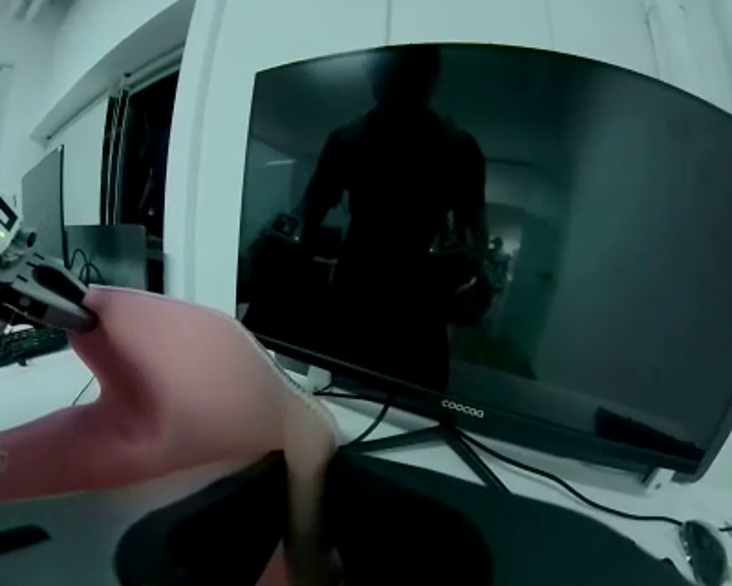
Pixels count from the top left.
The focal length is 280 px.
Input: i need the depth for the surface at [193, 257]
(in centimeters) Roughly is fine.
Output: 65cm
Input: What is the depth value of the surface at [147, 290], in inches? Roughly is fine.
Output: 23in
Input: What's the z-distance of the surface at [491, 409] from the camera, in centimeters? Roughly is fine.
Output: 26cm
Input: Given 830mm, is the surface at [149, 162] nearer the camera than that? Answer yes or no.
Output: No
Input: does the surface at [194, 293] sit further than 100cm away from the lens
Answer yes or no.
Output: No
